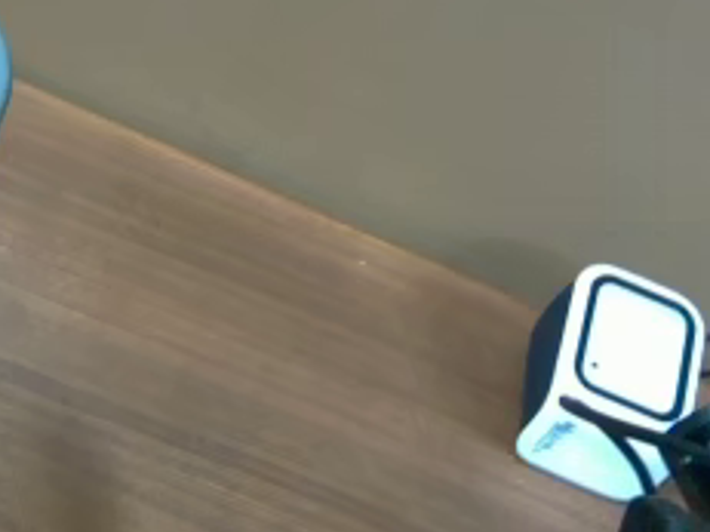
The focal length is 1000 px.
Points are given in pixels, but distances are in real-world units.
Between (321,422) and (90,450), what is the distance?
15.3 cm

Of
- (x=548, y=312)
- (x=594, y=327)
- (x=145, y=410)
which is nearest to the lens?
(x=145, y=410)

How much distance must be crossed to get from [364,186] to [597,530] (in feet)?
0.904

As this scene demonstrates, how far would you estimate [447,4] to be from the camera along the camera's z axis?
0.652m

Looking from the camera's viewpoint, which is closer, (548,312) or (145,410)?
(145,410)

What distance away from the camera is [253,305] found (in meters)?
0.689

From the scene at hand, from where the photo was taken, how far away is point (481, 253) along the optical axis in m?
0.789

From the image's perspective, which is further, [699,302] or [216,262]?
[699,302]

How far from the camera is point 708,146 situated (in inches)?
27.38

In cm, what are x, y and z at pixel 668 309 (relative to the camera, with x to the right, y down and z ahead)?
(19.4, 2.6, 71.0)

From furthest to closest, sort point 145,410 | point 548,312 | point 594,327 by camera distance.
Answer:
point 548,312
point 594,327
point 145,410

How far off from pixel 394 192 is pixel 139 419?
10.61 inches

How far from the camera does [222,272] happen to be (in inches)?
27.37

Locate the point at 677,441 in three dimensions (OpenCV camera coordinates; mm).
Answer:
(128, 71, 459)

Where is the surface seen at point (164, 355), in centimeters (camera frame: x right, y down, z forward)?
(-12.2, 5.7, 63.4)

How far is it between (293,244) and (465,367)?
14.5 centimetres

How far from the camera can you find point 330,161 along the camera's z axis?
752 mm

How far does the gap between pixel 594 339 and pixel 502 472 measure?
0.102 meters

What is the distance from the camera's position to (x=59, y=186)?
68.3 cm

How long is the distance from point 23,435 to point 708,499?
34.6 cm

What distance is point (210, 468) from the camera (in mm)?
598

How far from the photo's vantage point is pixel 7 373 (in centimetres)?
57.8
